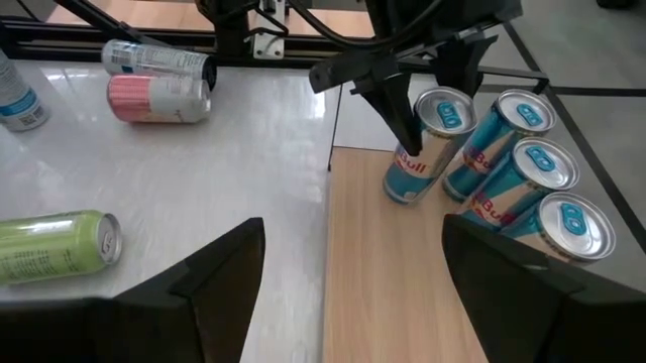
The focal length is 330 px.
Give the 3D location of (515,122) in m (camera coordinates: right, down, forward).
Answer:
(0.173, -0.052, 0.287)

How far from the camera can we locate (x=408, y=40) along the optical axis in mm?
248

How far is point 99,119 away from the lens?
47.4 centimetres

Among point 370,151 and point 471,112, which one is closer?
point 471,112

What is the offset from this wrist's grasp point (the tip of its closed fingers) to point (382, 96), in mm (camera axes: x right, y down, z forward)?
(39, -86, 153)

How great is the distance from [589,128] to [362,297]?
1948 millimetres

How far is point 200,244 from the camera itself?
38.4cm

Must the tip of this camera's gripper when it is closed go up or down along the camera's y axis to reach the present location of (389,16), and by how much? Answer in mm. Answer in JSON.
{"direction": "up", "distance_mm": 146}

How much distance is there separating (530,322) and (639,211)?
6.221 ft

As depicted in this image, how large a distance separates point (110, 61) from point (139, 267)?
31.4 centimetres

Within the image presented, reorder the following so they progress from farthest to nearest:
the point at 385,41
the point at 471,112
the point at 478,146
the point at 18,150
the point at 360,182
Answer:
the point at 18,150
the point at 360,182
the point at 478,146
the point at 471,112
the point at 385,41

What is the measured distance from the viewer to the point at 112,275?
1.172ft

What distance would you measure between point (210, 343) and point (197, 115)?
43.5cm

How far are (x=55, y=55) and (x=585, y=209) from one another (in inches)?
28.58

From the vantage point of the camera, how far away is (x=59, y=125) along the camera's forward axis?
0.462 m

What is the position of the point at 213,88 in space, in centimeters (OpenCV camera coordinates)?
(-17.4, -15.0, 52.8)

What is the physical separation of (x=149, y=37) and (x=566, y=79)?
2237mm

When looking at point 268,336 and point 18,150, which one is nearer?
point 268,336

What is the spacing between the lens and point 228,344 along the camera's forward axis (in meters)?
0.074

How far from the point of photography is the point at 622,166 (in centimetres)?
154.3

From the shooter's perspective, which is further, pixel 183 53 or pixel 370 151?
pixel 183 53

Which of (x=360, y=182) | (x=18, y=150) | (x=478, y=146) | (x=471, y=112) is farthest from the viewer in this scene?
(x=18, y=150)

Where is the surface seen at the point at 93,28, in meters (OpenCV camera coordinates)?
(-0.391, -0.261, 0.554)

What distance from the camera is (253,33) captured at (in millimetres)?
539

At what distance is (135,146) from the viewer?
0.453 m

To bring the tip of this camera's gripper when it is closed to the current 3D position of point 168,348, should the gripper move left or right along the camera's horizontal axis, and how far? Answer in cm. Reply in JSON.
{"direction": "left", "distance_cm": 3.4}

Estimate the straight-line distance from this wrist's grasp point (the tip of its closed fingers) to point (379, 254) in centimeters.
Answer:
25.0
